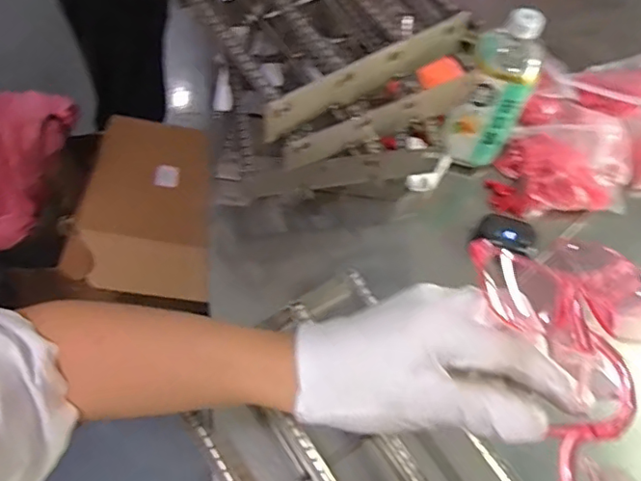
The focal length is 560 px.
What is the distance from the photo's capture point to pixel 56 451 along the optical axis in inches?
13.97

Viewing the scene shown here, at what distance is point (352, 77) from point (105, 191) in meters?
0.556

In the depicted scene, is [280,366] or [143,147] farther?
[143,147]

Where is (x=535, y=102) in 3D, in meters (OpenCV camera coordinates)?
(0.306, -0.197, 0.816)

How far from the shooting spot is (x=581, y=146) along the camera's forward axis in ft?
2.650

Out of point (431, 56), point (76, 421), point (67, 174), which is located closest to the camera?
point (76, 421)

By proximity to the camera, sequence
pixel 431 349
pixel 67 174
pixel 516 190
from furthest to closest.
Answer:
pixel 67 174 > pixel 516 190 > pixel 431 349

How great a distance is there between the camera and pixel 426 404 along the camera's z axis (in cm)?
27.2

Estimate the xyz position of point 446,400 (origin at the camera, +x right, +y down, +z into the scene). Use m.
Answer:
(0.061, 0.078, 0.273)

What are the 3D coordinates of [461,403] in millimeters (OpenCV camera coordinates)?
(68, 79, 273)

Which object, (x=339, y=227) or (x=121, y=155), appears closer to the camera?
(x=339, y=227)

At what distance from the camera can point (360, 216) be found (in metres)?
0.785

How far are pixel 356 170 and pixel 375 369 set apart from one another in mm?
422

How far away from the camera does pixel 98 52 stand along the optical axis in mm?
995

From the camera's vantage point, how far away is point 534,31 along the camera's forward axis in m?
0.635

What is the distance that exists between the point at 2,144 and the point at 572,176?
2.723ft

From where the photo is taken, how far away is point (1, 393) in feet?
1.025

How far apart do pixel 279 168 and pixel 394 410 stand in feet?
1.297

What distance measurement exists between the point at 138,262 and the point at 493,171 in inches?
21.52

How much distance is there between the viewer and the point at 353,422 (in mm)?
282

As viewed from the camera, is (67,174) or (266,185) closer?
(266,185)

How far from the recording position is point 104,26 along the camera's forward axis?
0.949 metres

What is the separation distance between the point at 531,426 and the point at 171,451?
112.6 centimetres
